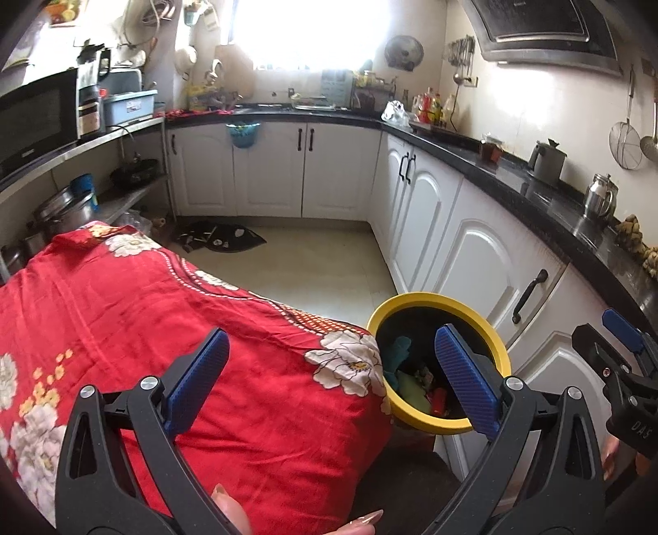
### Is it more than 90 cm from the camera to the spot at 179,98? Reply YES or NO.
YES

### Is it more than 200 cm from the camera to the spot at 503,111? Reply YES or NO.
NO

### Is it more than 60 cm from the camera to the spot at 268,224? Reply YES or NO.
YES

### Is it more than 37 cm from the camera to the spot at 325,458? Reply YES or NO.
NO

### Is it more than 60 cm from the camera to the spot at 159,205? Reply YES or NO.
YES

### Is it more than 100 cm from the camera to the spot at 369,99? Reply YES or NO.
YES

